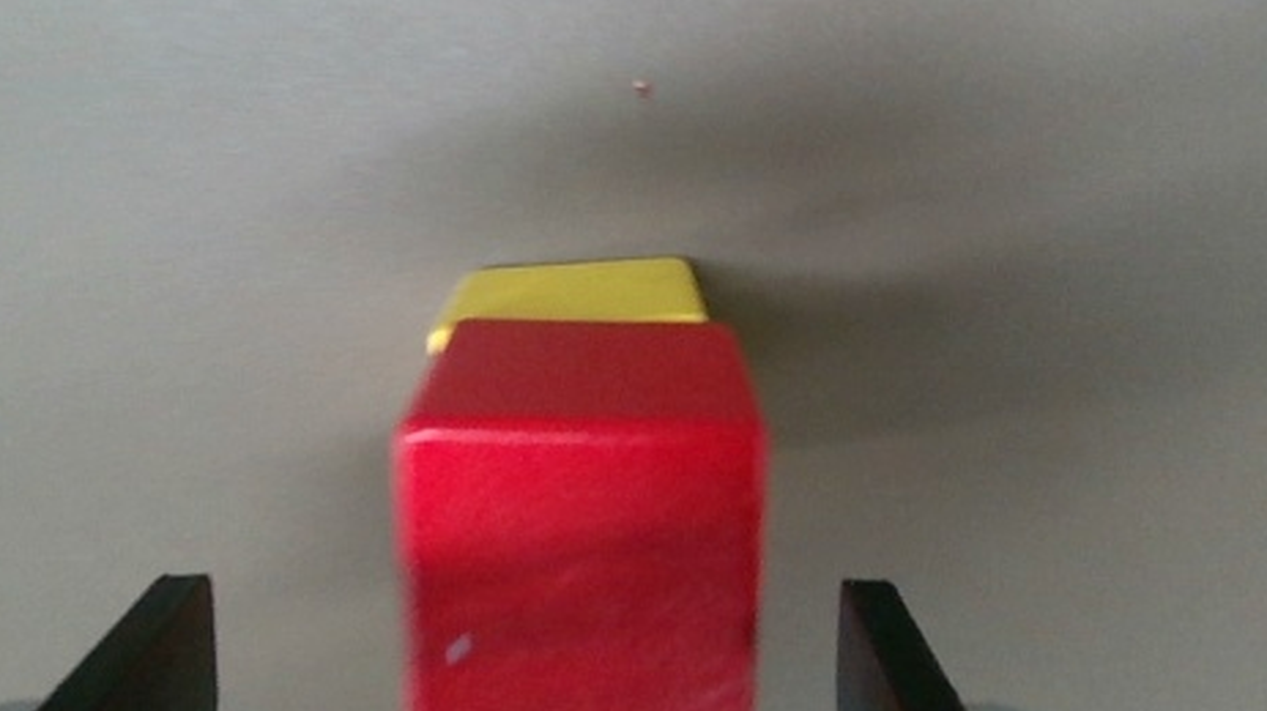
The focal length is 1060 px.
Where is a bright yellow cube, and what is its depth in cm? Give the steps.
Location: (576, 288)
Edges: (442, 313), (695, 283)
Size in pixels = sqrt((695 - 442)**2 + (313 - 283)**2) = 255 px
Actual size ~ 5.4 cm
Depth = focal length * actual size / size in pixels = 1060 * 5.4 / 255 = 22.4 cm
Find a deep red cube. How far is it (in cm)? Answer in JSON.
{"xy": [584, 561], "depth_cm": 14.7}
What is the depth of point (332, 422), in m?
0.248
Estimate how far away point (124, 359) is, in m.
0.246
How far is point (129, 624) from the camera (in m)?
0.132
